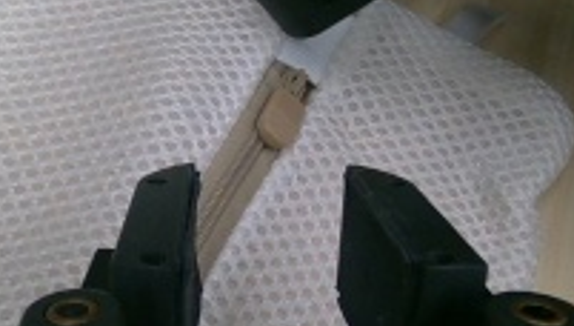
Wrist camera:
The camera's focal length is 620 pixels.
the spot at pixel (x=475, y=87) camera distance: 18.6 centimetres
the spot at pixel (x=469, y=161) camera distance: 17.6 centimetres
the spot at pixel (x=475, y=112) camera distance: 18.2 centimetres
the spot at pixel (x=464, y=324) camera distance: 8.0 centimetres
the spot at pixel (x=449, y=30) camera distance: 20.4 centimetres
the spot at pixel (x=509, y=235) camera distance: 17.0 centimetres
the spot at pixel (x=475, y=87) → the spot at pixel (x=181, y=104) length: 8.5 centimetres
